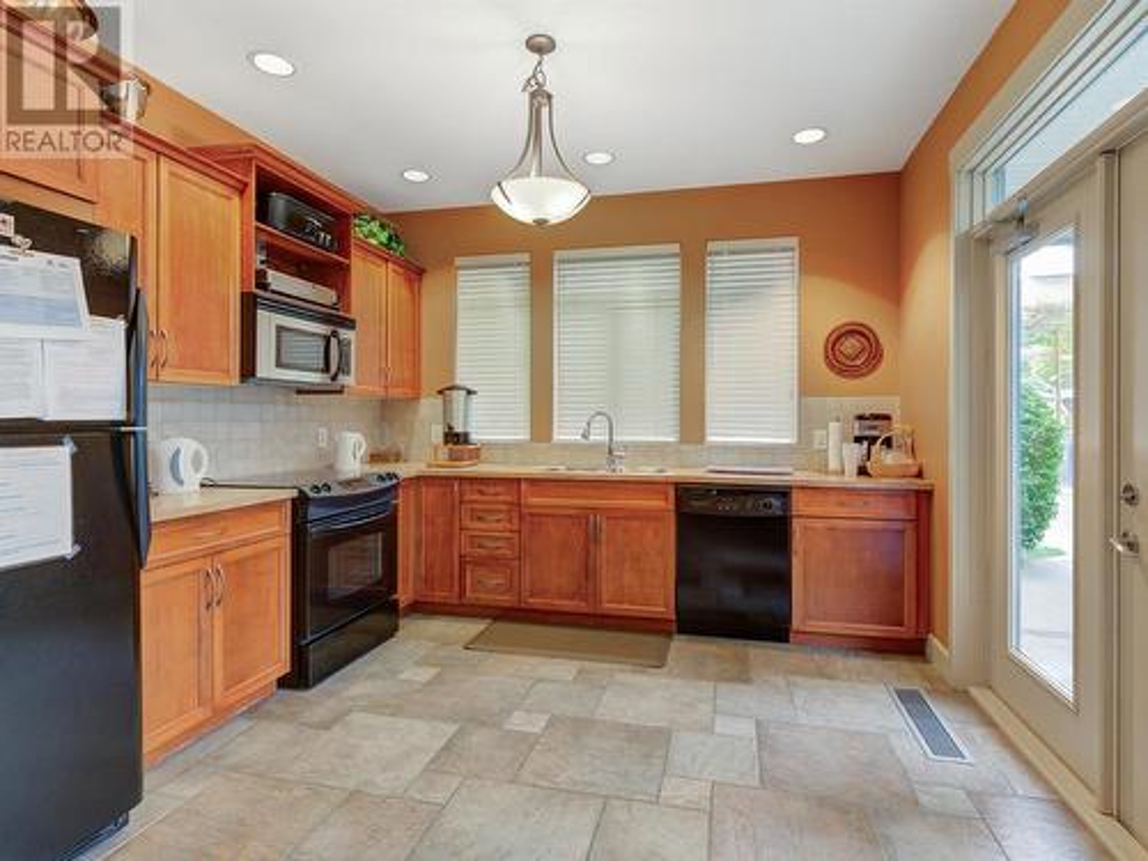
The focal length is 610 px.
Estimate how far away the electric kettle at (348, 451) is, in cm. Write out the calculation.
Edges: (350, 430), (350, 477)
Physical span ≈ 28.5 cm
Span in pixels = 477 - 430 = 47 px
Distance = focal length · physical span / span in pixels = 610 · 28.5 / 47 = 369.9 cm
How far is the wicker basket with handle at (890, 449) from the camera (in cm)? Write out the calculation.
Edges: (866, 465), (921, 465)
Physical span ≈ 31.2 cm
Span in pixels = 921 - 866 = 55 px
Distance = focal length · physical span / span in pixels = 610 · 31.2 / 55 = 346.0 cm
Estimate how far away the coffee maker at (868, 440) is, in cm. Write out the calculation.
Edges: (866, 412), (866, 474)
Physical span ≈ 37.6 cm
Span in pixels = 474 - 412 = 62 px
Distance = focal length · physical span / span in pixels = 610 · 37.6 / 62 = 369.9 cm
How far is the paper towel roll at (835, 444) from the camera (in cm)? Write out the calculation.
Edges: (835, 420), (834, 474)
Physical span ≈ 32.9 cm
Span in pixels = √((835 - 834)² + (474 - 420)²) = 54 px
Distance = focal length · physical span / span in pixels = 610 · 32.9 / 54 = 371.6 cm
